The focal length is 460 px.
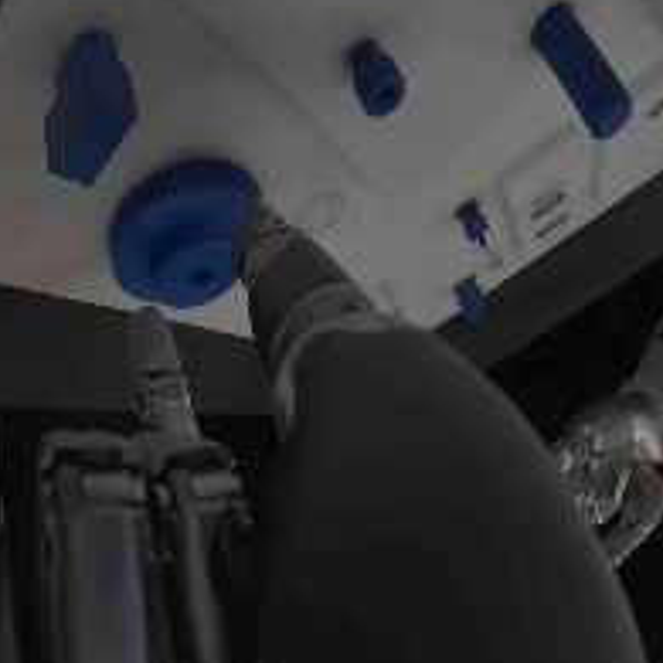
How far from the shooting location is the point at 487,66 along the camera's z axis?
0.15 metres

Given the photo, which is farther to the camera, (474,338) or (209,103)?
(474,338)

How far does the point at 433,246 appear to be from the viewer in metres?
0.28

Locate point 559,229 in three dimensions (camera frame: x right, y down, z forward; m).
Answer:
(0.173, -0.064, 0.330)

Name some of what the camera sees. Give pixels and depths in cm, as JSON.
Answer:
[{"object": "gear", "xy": [185, 229], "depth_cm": 14.8}]

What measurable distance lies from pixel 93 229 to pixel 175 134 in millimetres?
43

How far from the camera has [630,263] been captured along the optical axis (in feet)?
1.93

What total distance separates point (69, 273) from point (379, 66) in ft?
0.41

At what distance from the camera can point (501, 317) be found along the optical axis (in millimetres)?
510

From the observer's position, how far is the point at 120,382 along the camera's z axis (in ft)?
0.84

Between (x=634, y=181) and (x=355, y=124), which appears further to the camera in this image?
(x=634, y=181)

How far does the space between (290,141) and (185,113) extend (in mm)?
41

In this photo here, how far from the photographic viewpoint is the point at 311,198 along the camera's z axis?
19.0 cm

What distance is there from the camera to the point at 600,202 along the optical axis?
331mm

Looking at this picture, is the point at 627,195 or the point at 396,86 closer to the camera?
the point at 396,86

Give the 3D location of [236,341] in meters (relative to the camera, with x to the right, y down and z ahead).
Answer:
(-0.058, 0.005, 0.275)

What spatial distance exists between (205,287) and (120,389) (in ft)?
0.44

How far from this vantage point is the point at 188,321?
230mm
